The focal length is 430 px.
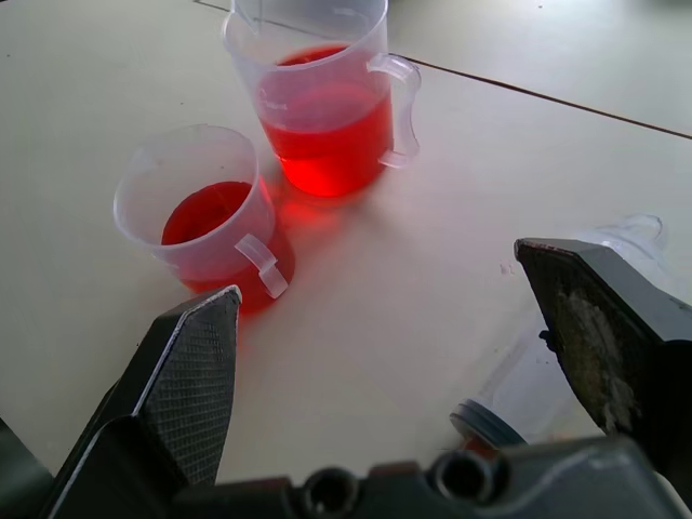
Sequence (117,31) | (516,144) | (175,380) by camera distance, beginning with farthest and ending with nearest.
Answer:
(117,31), (516,144), (175,380)

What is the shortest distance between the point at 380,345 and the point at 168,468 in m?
0.18

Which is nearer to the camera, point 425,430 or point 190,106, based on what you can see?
point 425,430

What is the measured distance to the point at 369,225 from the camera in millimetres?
277

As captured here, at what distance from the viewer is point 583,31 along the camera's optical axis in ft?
1.15

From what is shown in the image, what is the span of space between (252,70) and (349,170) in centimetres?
8.6

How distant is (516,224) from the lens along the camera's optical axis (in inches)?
10.41

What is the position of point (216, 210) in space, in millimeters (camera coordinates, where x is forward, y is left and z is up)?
(251, 73, 29)

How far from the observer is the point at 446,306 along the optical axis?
244 mm

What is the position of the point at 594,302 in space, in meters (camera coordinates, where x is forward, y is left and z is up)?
(0.071, -0.042, -0.007)

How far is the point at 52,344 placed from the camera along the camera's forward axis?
26.1 centimetres

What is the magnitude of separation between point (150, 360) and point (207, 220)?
0.632 ft

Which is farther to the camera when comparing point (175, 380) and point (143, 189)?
point (143, 189)

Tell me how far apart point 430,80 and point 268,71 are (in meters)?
0.16

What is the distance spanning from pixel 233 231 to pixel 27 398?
0.17 m

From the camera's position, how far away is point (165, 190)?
24.1 cm

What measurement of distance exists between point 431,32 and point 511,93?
0.320 feet

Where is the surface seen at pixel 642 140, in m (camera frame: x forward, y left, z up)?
(0.286, -0.205, 0.082)

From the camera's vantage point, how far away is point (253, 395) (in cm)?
22.8

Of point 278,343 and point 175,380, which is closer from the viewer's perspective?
point 175,380

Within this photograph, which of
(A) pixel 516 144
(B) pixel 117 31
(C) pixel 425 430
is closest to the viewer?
(C) pixel 425 430

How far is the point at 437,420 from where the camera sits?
8.38 inches

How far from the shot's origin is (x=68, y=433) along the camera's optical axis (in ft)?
0.77
